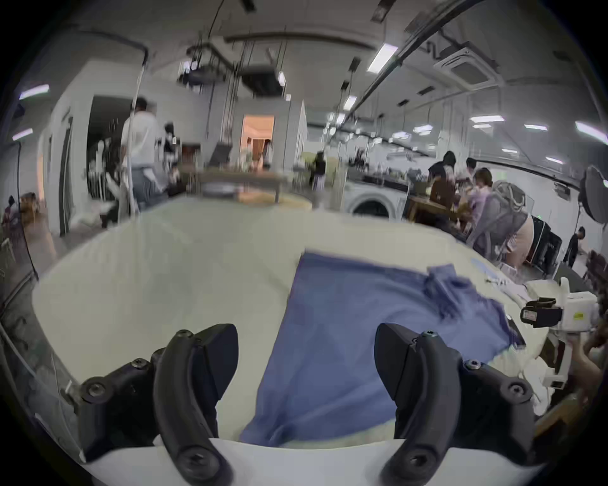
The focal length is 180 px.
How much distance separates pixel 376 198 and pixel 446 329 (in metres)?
1.261

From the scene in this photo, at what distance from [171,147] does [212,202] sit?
2.796 meters

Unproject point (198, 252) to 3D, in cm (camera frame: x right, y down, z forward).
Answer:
(-29.6, 2.5, 45.2)

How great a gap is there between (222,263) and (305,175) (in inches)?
237.93

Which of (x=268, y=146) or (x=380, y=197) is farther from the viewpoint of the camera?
(x=268, y=146)

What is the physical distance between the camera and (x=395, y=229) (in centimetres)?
96.4

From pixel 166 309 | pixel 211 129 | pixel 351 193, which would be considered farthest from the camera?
pixel 211 129

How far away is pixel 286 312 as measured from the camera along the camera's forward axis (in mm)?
318

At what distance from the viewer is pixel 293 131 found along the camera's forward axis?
5.198 m

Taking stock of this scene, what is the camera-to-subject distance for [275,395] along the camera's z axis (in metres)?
0.178

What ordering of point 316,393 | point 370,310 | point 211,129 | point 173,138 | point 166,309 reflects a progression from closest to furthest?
point 316,393 → point 166,309 → point 370,310 → point 173,138 → point 211,129

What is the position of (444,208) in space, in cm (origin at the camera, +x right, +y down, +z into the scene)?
(129.1, -32.9, 132.0)

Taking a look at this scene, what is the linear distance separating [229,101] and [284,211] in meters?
5.973

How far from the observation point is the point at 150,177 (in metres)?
1.371

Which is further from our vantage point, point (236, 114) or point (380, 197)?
point (236, 114)

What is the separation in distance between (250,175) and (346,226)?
68.6cm

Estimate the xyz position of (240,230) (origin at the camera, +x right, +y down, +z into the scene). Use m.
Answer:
(-0.235, -0.047, 0.639)

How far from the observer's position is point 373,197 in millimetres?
1383

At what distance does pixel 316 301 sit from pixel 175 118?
5.624m

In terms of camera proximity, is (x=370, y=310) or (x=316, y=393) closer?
(x=316, y=393)

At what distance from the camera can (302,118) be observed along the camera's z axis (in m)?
5.386

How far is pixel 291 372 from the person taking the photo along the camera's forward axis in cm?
21.1

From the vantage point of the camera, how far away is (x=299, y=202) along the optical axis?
1.924 m
